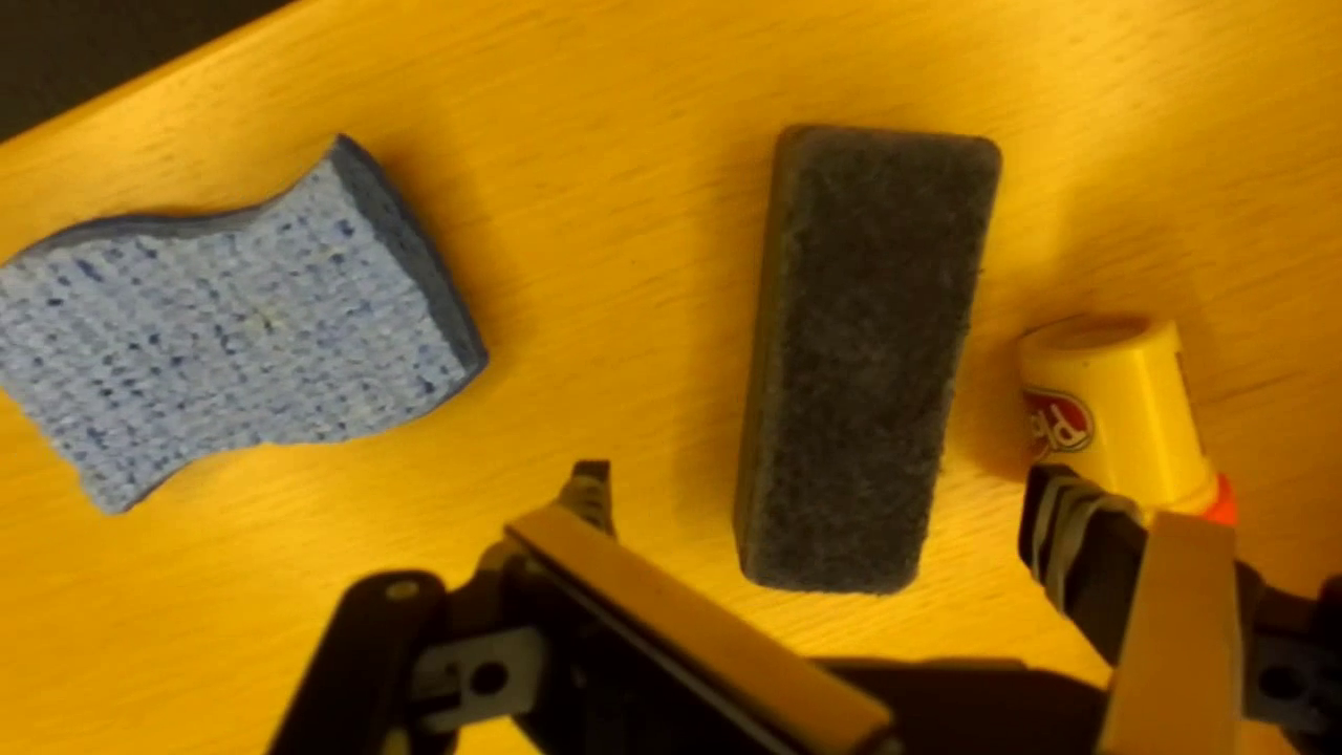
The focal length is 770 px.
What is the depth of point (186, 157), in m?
0.197
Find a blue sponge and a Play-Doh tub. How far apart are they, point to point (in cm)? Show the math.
Blue sponge: pixel (230, 335), depth: about 19.4 cm
Play-Doh tub: pixel (1105, 404), depth: about 19.8 cm
Difference in the image plane: about 22.3 cm
Depth difference = 19.8 - 19.4 = 0.4 cm
Distance = sqrt(difference in the image plane^2 + depth difference^2) = sqrt(22.3^2 + 0.4^2) = 22.3 cm
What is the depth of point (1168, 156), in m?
0.212
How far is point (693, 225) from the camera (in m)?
0.211
